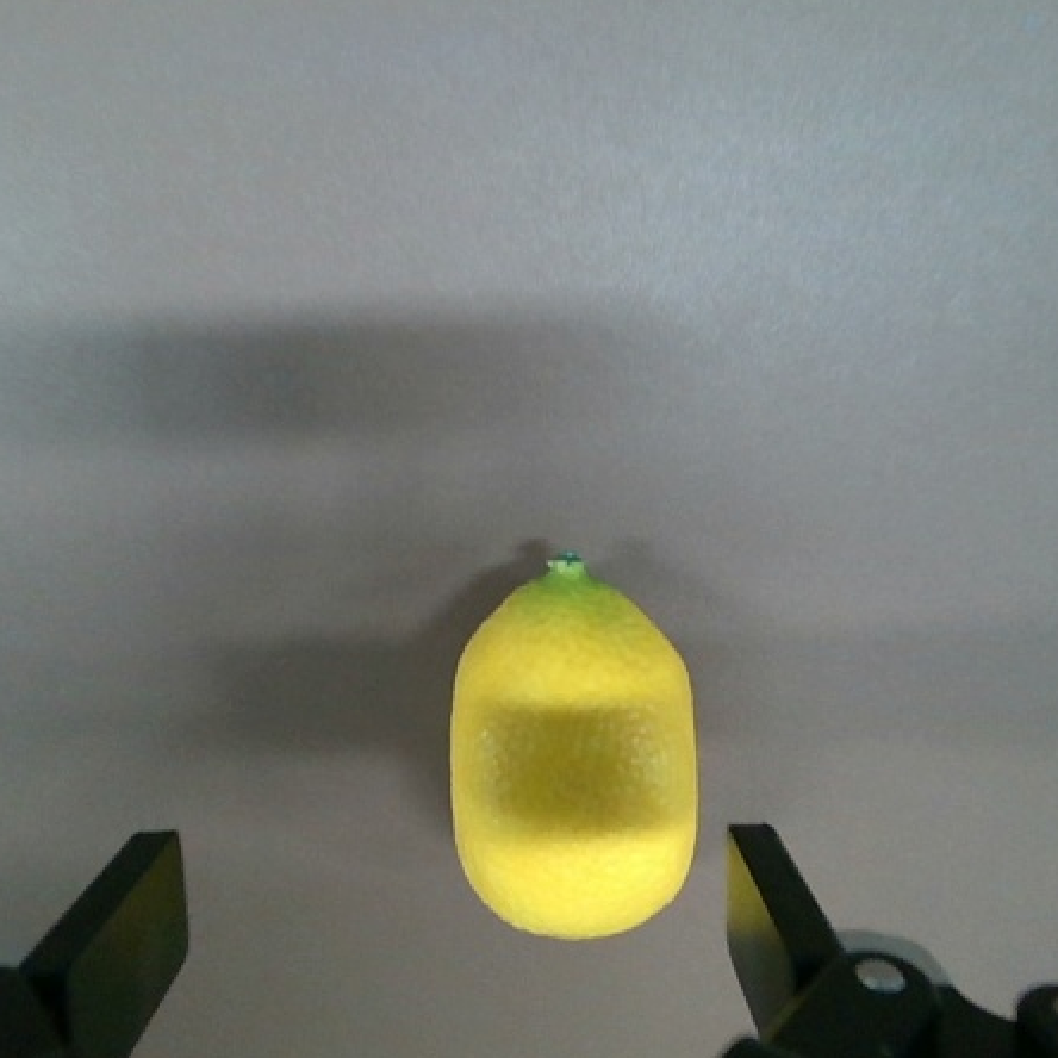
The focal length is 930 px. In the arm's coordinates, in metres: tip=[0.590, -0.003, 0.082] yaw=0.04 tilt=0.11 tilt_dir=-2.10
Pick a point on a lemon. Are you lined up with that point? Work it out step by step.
Lemon: at (573, 744)
Going straight down, the gripper lands at: (475, 748)
Offset right in the image ≈ 0.020 m
Offset up in the image ≈ 0.003 m
Image right, in the arm's axes = (cos(yaw), sin(yaw)) = (cos(0.04), sin(0.04)) = (0.999, 0.040)
Image up, in the arm's axes = (-sin(yaw), cos(yaw)) = (-0.040, 0.999)
Move = offset right × image right + offset up × image up = 0.020 × (0.999, 0.040) + 0.003 × (-0.040, 0.999) = (0.020, 0.004) m
Goal = tip + move = (0.590, -0.003) + (0.020, 0.004) = (0.610, 0.001) m
Distance to move = √(0.020² + 0.004²) = 0.02040 m
Lined up (within 0.02 m)? 0.02040 ≥ 0.02, so no
